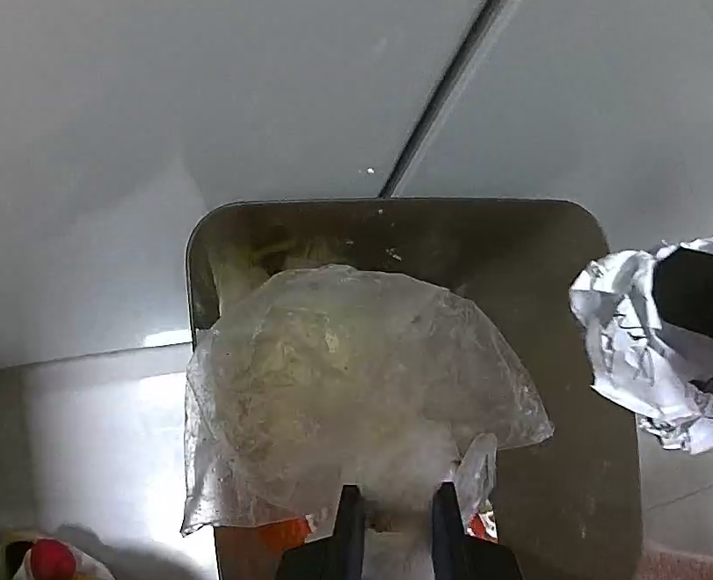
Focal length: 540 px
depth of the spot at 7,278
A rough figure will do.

About 25cm

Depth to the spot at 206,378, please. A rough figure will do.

About 12cm

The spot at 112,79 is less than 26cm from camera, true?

Yep

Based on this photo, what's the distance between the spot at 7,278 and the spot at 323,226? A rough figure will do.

About 17cm

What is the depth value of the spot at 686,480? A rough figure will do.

About 62cm

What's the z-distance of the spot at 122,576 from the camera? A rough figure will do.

About 45cm

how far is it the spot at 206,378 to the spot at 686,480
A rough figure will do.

About 74cm

